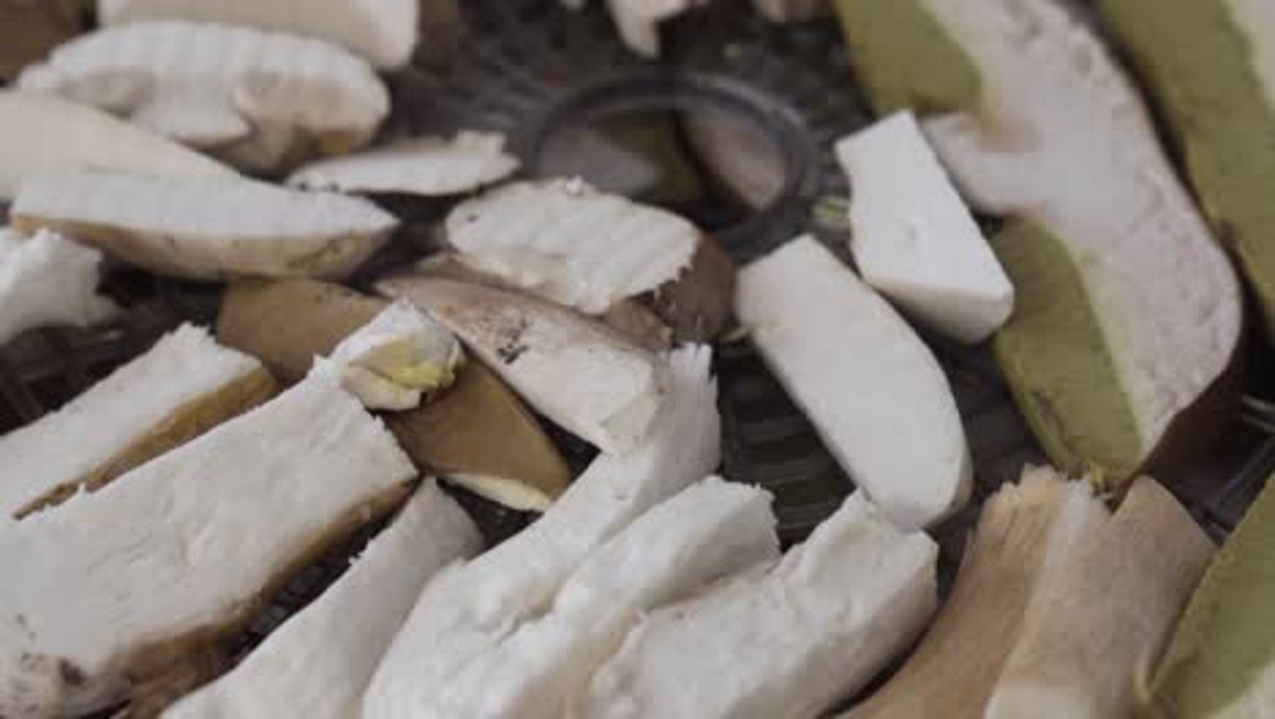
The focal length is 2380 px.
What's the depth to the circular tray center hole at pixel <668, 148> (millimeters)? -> 449 millimetres
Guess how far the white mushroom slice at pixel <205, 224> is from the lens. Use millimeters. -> 400 millimetres
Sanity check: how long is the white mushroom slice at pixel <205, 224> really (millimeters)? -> 63 millimetres
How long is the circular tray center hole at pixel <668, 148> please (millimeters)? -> 47 millimetres
